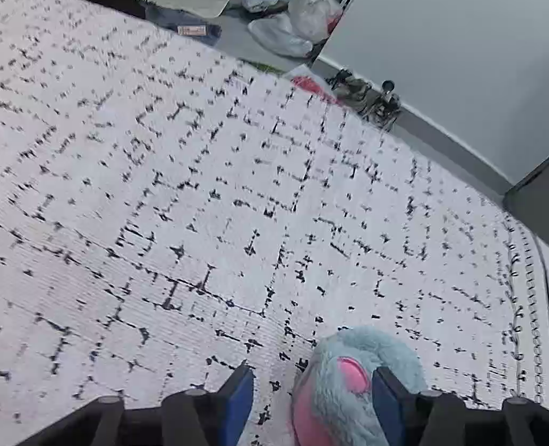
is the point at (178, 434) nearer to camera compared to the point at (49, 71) Yes.
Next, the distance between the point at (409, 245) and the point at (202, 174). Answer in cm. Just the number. 18.6
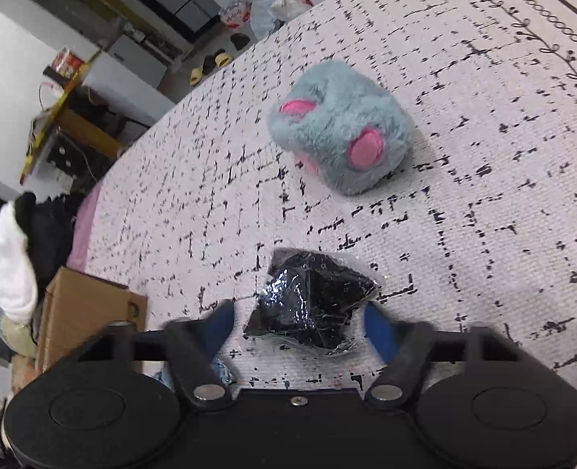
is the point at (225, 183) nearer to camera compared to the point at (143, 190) Yes.
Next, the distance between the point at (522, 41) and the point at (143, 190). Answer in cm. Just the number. 50.9
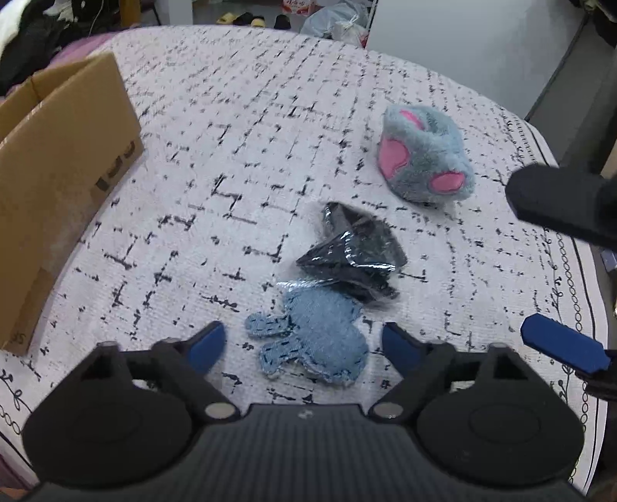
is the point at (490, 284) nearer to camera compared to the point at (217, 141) Yes.
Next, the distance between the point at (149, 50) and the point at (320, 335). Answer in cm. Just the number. 52.0
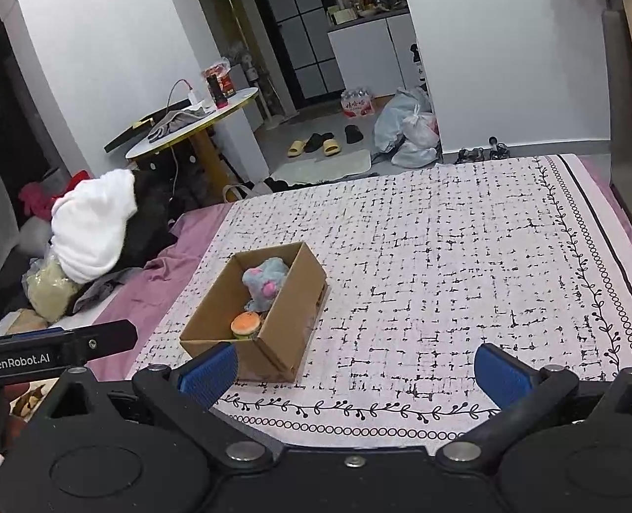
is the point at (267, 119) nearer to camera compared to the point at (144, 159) No.
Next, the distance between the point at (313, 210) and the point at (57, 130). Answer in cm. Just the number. 162.1
